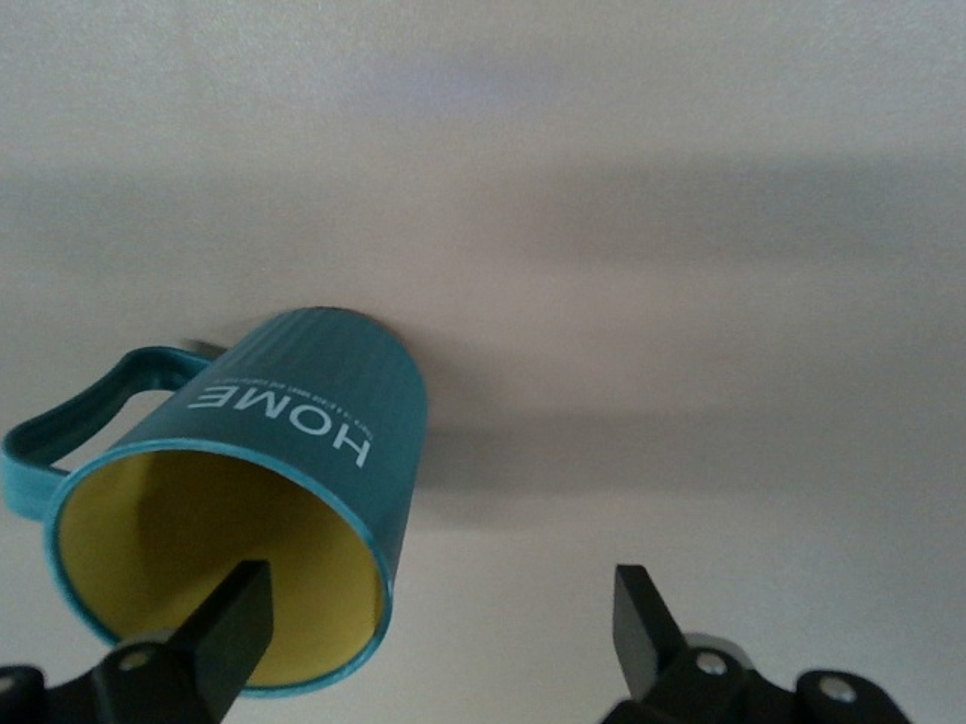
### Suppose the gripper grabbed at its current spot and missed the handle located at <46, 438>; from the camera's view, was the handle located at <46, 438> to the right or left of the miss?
left

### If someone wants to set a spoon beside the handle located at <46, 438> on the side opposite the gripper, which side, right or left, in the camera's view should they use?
left

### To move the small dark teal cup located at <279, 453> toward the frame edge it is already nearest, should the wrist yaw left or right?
right

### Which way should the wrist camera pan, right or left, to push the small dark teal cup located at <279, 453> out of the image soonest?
right

